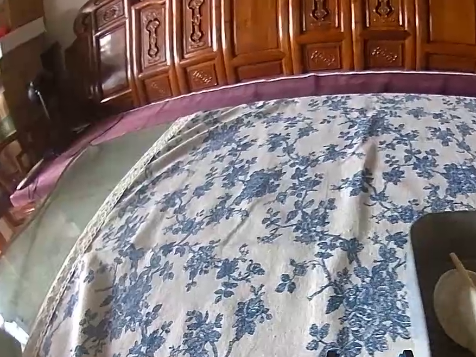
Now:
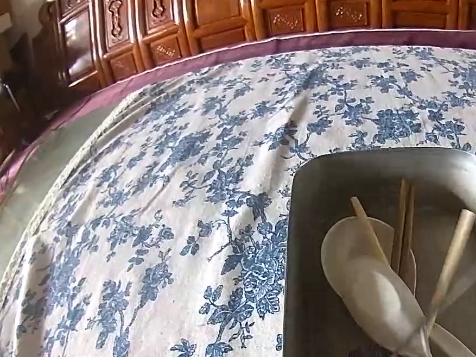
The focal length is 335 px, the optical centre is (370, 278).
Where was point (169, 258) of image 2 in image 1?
[263, 294]
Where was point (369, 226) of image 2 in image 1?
[469, 279]
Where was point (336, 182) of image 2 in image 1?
[442, 238]
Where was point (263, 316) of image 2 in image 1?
[373, 353]
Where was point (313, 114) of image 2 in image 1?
[385, 163]
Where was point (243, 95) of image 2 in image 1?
[308, 136]
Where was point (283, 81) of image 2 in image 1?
[346, 125]
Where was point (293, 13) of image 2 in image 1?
[331, 50]
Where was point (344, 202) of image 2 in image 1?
[444, 256]
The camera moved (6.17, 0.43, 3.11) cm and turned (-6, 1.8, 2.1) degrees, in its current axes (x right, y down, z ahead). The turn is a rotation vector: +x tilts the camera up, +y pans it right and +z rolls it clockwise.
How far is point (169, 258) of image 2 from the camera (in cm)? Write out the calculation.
Match in image 1: (263, 294)
Lens distortion: too large to triangulate
Depth by eye ≈ 22.3 cm
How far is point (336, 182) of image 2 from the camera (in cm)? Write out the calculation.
Match in image 1: (442, 238)
Lens distortion: small
With the camera's turn undone = (442, 238) rotated by (6, -1.8, -2.1) degrees = (430, 200)
Shift in x = 430 − 336 = 94 px
Pixels from centre = 430 − 370 = 60 px
Depth = (focal length × move right − pixels from centre × move ahead) ÷ shift = (335 × 6.17 − 60 × 3.11) ÷ 94 = (2066.95 − 186.6) ÷ 94 = 1880.35 ÷ 94 = 20.0 cm
